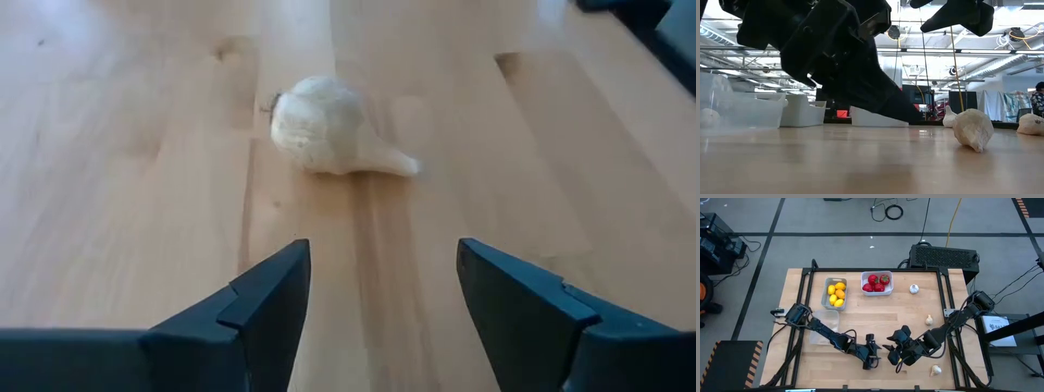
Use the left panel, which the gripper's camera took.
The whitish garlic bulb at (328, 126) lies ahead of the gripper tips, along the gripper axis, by 47 millimeters.
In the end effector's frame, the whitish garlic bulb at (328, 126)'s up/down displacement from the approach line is 35 millimeters up.
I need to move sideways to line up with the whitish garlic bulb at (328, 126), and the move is 20 millimeters to the left.
